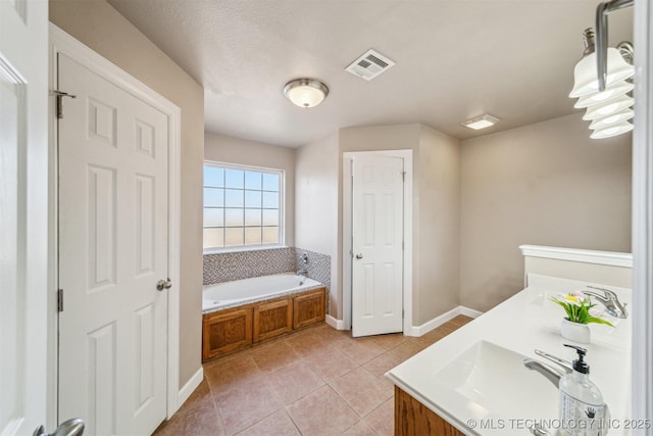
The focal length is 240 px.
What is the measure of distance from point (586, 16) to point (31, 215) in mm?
2388

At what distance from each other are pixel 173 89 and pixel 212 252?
204 cm

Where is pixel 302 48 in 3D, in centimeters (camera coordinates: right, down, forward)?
(-15, -106, 152)

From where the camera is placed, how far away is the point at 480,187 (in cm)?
309

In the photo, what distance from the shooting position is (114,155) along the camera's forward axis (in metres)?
1.22

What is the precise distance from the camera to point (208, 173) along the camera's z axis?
3.23 m

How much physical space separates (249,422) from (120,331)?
3.24ft

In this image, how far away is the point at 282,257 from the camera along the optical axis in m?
3.64

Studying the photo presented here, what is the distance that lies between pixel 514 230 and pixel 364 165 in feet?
6.24

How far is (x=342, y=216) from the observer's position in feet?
9.37

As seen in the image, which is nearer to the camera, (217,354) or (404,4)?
(404,4)

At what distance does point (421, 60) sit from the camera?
164cm

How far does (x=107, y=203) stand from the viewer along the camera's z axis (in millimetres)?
1196

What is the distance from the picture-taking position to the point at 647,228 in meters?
0.34

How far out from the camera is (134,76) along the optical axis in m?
1.35

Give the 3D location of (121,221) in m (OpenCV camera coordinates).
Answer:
(-1.06, 0.02, 1.26)

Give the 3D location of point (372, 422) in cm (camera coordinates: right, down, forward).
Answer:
(30, 134, 159)

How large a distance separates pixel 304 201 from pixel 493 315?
2.65 metres

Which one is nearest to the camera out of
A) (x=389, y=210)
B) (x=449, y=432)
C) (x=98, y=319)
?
(x=449, y=432)

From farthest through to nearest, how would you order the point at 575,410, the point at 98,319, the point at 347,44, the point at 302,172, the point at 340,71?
1. the point at 302,172
2. the point at 340,71
3. the point at 347,44
4. the point at 98,319
5. the point at 575,410

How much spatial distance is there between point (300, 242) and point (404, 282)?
1580 mm

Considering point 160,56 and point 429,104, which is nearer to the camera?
point 160,56

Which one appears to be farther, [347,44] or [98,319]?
[347,44]
